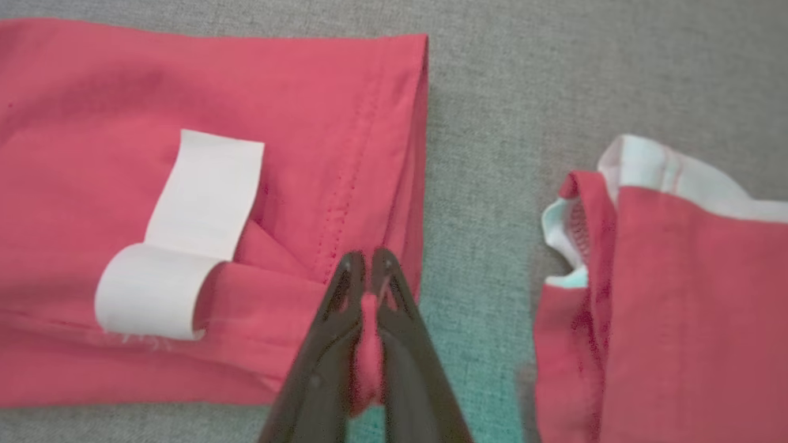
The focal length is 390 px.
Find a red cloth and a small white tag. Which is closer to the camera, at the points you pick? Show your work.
Red cloth: pixel (22, 114), depth: about 12.9 cm
Small white tag: pixel (156, 274), depth: about 9.2 cm
Depths: 9.2 < 12.9
Answer: small white tag
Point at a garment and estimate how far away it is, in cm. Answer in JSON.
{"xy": [699, 337], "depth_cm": 9.3}
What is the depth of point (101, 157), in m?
0.12
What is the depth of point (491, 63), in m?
0.14
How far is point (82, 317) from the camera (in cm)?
10.5
